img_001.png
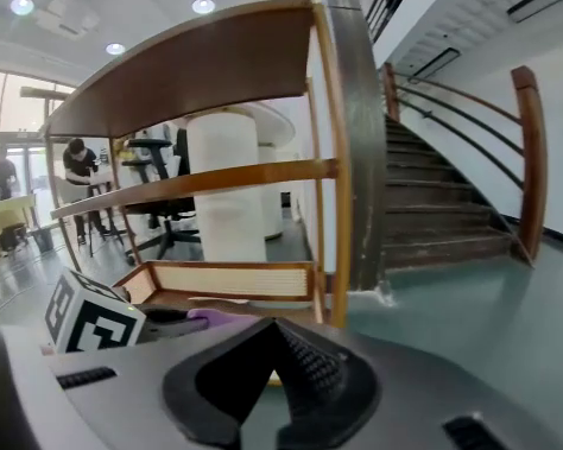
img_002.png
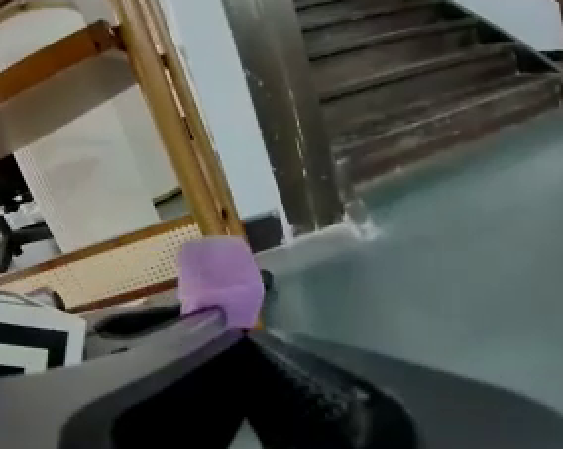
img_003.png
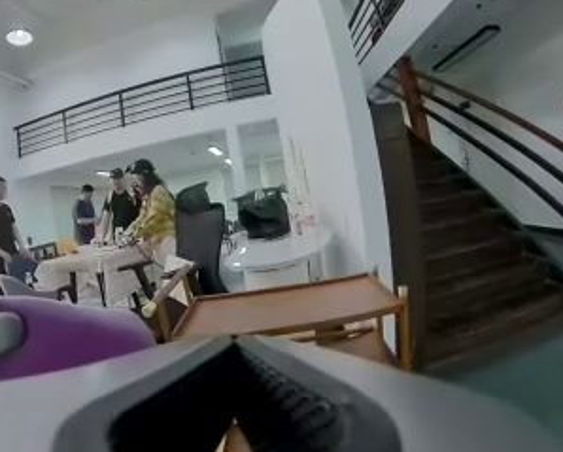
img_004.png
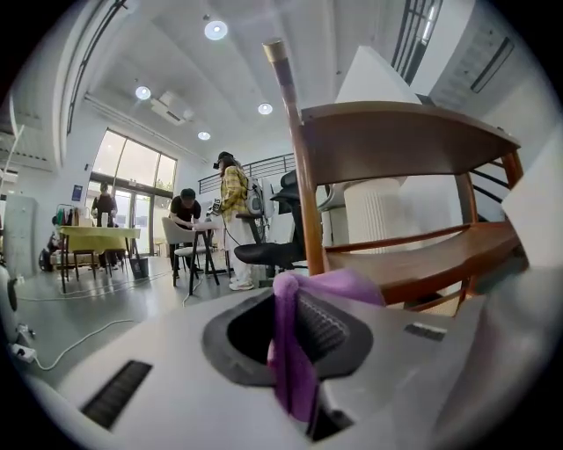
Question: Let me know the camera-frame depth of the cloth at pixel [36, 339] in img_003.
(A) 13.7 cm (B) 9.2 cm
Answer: (A) 13.7 cm

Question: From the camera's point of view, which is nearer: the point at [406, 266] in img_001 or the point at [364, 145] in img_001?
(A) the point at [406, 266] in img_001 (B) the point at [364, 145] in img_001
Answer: (B) the point at [364, 145] in img_001

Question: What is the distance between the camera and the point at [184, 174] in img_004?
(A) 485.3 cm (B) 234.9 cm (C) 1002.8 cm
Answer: (A) 485.3 cm

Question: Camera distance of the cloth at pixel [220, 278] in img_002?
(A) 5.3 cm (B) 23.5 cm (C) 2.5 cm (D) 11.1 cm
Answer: (B) 23.5 cm

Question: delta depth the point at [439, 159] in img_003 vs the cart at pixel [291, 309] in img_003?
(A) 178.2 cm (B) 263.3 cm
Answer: (A) 178.2 cm

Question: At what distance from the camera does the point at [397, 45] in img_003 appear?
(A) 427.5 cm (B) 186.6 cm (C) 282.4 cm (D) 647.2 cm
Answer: (C) 282.4 cm

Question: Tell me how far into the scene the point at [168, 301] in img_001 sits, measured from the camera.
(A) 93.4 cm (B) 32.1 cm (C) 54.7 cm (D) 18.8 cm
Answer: (C) 54.7 cm

